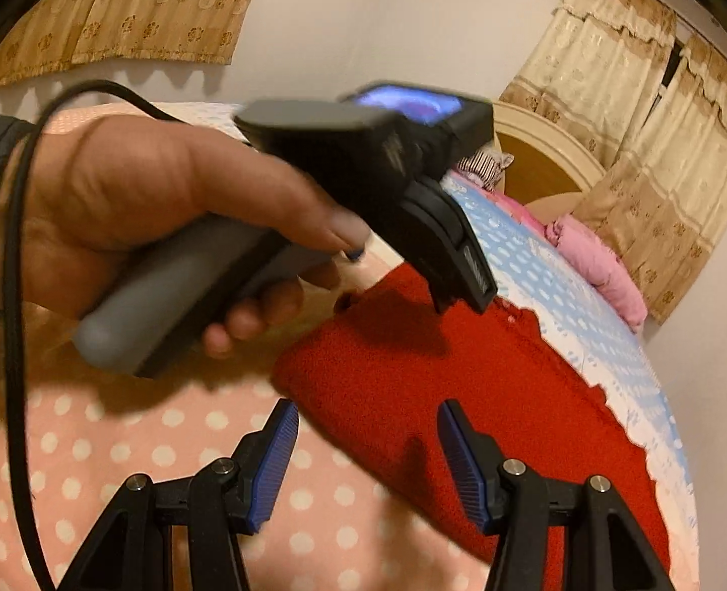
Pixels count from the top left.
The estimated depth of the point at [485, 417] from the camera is 17.8 cm.
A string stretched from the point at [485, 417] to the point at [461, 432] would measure 10.6 cm.
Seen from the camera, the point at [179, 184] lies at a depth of 7.0 cm.
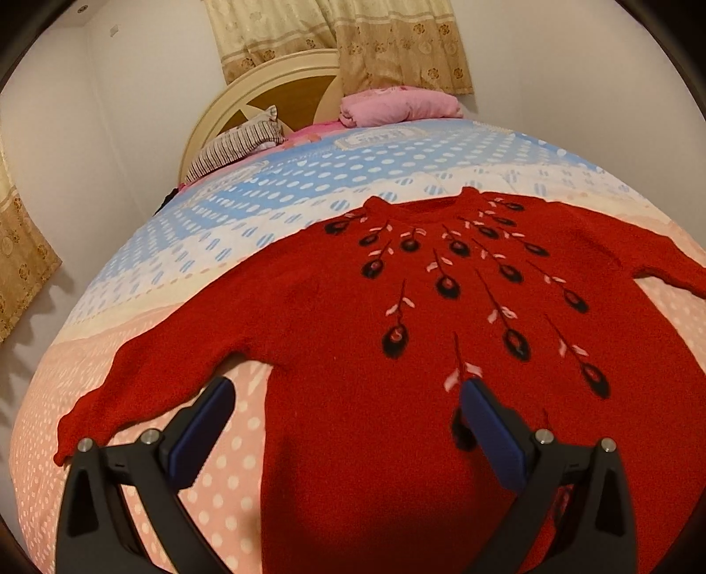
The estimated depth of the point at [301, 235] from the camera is 33.1 cm.
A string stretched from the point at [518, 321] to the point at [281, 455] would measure 18.6 cm.
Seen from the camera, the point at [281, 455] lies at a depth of 14.2 cm.
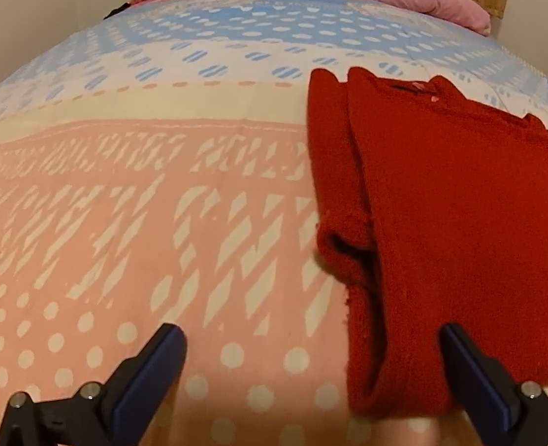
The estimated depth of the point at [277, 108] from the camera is 21.9 cm.
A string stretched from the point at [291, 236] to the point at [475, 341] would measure 9.5 cm.
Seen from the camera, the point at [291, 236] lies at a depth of 13.9 cm.
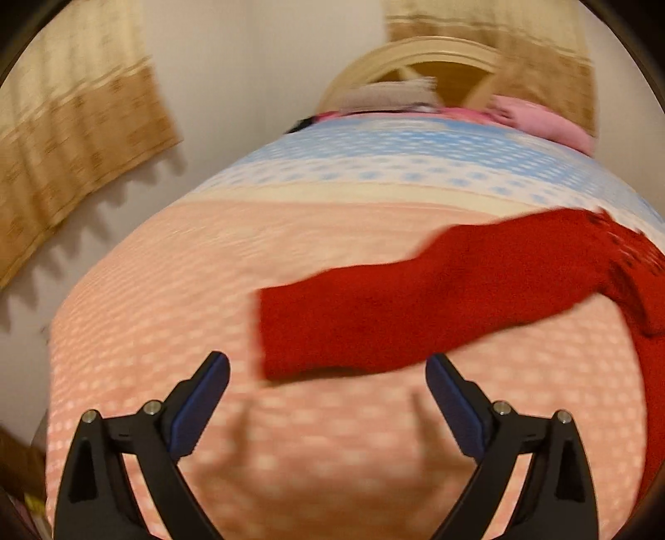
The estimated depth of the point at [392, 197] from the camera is 31.6 cm.
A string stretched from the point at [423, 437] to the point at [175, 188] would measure 157.7 cm.
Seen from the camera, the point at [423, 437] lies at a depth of 11.2 cm.
